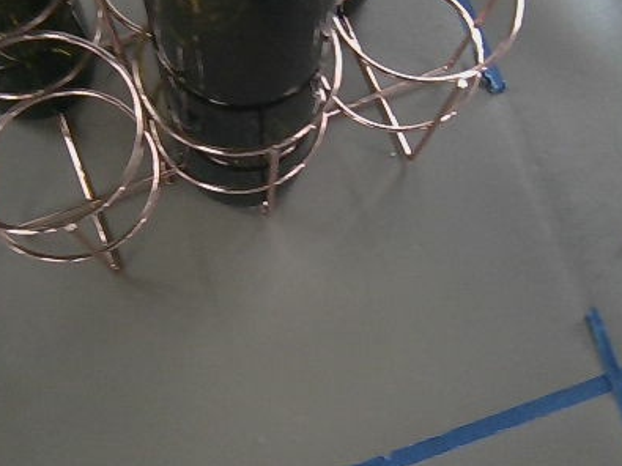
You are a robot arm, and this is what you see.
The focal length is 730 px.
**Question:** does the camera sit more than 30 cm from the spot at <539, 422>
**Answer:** yes

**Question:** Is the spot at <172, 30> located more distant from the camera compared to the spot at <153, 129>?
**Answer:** no

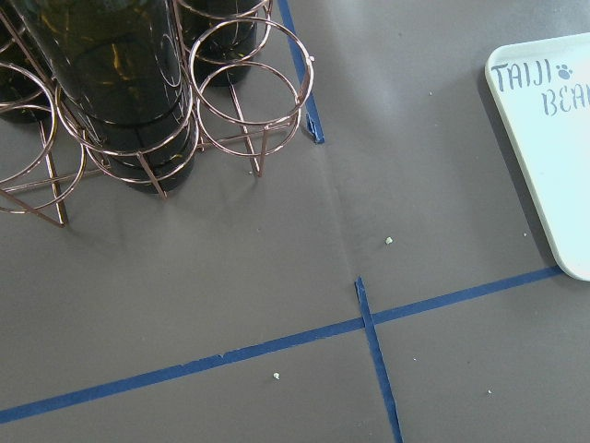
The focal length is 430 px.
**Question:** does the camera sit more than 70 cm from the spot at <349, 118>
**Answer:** no

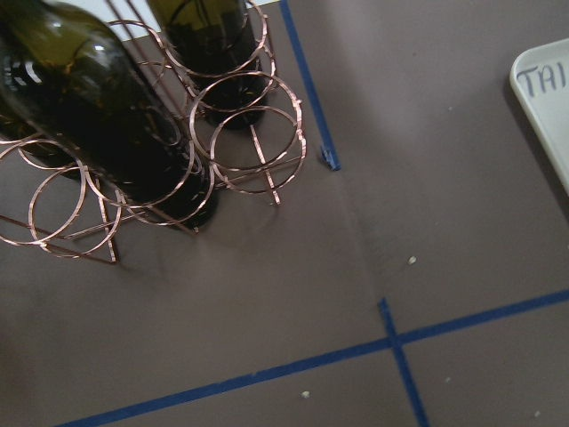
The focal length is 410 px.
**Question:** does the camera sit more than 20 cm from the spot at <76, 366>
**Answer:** yes

